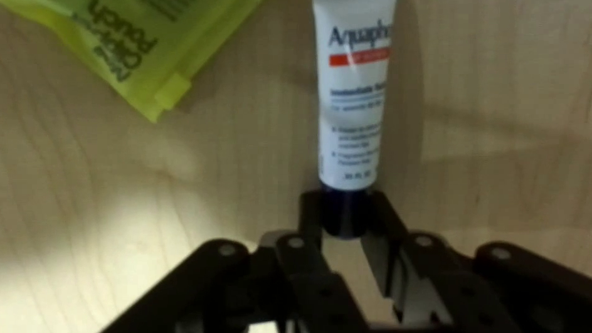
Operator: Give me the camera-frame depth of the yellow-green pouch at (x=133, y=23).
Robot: approx. 11.9cm
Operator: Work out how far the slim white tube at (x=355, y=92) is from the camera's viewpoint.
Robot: approx. 13.7cm
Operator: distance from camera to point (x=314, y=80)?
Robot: approx. 15.1cm
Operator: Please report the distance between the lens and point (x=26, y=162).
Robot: approx. 14.8cm
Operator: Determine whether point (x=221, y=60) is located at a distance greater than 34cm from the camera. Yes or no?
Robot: no
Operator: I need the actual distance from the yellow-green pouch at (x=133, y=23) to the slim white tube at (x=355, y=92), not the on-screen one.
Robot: approx. 6.5cm
